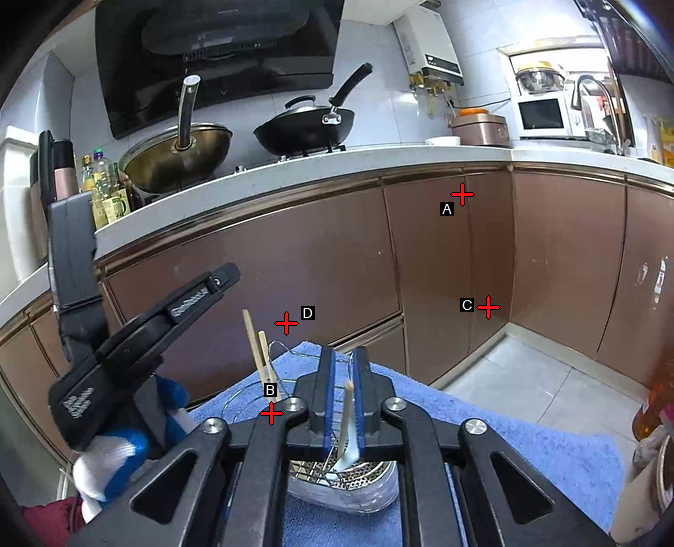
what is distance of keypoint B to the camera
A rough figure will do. About 7 centimeters
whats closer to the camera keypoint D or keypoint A Keypoint D
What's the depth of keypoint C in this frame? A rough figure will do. About 83 centimeters
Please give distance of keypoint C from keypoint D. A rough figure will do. About 72 centimeters
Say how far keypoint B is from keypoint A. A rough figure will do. About 71 centimeters
